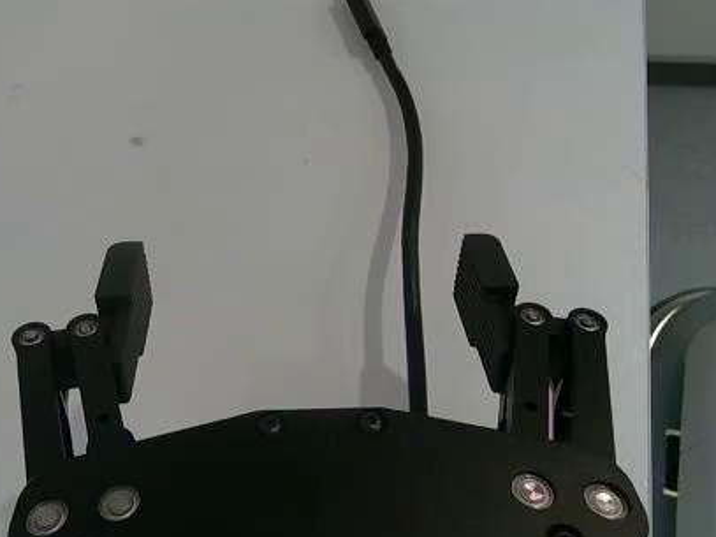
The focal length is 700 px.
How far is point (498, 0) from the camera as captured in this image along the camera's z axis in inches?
11.46

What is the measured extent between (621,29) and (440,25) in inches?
2.79

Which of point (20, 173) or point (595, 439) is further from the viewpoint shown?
point (20, 173)

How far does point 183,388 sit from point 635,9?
0.761ft

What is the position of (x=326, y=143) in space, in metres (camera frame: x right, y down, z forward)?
(-0.014, -0.052, 0.288)

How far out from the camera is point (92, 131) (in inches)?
11.65

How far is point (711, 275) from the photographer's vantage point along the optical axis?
104.7cm

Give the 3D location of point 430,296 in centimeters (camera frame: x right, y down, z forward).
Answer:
(2.6, 1.0, 26.2)

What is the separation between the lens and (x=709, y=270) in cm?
104.9

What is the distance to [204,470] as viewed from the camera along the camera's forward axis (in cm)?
11.3

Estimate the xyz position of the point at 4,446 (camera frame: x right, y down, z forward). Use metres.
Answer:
(-0.138, 0.070, 0.260)

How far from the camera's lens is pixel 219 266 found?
27.6 centimetres

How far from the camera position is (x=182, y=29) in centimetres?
30.9

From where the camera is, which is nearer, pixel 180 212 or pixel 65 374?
pixel 65 374

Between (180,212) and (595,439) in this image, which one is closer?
(595,439)

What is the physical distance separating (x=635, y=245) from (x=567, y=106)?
2.33 inches

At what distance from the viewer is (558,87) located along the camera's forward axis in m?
0.274

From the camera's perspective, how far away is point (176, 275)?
0.275 metres

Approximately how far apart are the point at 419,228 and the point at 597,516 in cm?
16.6

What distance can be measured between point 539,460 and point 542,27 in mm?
215
